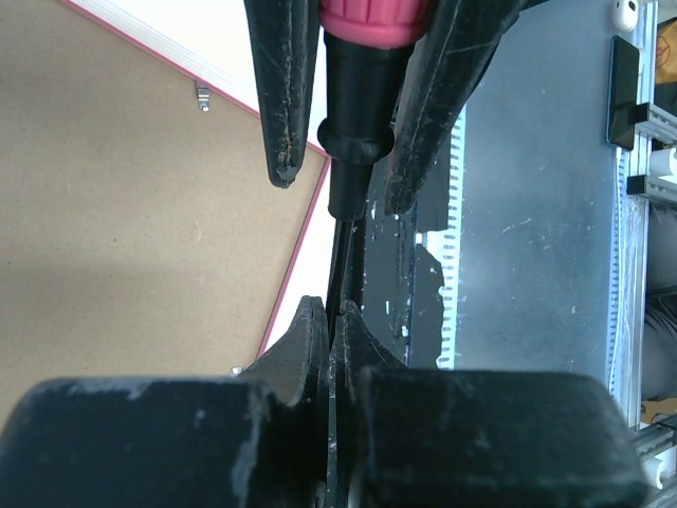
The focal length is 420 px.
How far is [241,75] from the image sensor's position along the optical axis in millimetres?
319

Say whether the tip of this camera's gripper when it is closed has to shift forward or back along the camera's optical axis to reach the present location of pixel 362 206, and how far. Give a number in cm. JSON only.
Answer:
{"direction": "back", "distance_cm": 5.0}

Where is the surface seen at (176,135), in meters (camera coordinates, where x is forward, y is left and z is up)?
(0.291, 0.115, 0.085)

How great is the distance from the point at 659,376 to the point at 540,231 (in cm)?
46.0

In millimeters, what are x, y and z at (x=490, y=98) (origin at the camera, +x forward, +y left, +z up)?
(481, -176, 183)

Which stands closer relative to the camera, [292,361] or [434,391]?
[434,391]

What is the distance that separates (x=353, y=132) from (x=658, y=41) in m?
0.963

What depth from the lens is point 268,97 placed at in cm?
7.8

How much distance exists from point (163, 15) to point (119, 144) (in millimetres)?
100

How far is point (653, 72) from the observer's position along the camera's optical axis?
69.7cm

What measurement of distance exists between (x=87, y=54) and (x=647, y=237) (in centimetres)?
83.0

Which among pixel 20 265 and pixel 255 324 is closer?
pixel 20 265

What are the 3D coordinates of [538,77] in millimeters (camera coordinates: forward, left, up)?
(532, -258, 231)

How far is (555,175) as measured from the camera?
0.554 meters

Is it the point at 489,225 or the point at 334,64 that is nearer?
the point at 334,64

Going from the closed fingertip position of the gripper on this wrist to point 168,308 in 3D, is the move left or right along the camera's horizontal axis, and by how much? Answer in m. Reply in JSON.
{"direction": "left", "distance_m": 0.116}

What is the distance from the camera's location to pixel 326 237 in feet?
1.186

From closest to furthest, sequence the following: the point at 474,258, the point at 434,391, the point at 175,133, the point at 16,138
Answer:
the point at 434,391 → the point at 16,138 → the point at 175,133 → the point at 474,258

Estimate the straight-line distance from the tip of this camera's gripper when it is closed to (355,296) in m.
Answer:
0.250

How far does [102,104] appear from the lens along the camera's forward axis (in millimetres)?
266

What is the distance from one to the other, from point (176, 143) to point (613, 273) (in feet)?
2.150

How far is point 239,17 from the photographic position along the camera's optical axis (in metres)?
0.318

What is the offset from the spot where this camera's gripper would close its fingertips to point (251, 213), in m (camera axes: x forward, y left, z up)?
(0.172, 0.065, 0.051)

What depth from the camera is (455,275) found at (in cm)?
45.5

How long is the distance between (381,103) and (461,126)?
0.416 m

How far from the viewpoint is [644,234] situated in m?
0.698

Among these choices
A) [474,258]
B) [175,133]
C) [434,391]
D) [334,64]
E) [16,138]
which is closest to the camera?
[434,391]
